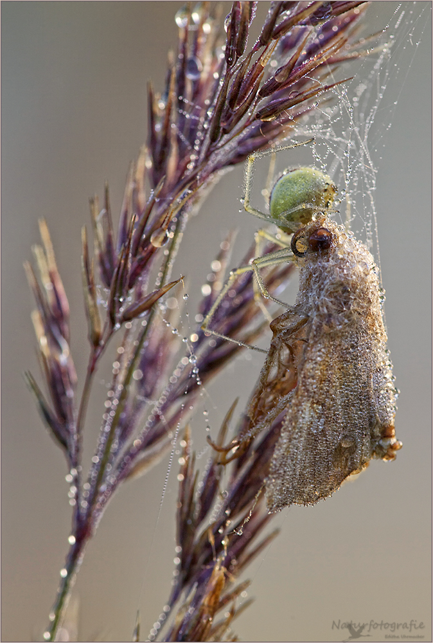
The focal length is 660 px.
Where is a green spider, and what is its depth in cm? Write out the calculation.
Position in the image: (282, 214)
Edge pixels: (226, 337), (313, 139)
Size in the image = sqrt((313 - 226)^2 + (337 - 139)^2) = 216 px
True size: about 1.2 cm
Distance from the camera = focal length * true size / size in the image = 660 * 1.2 / 216 = 3.7 cm
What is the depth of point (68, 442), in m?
0.04
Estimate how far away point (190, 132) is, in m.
0.04
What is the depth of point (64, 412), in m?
0.04
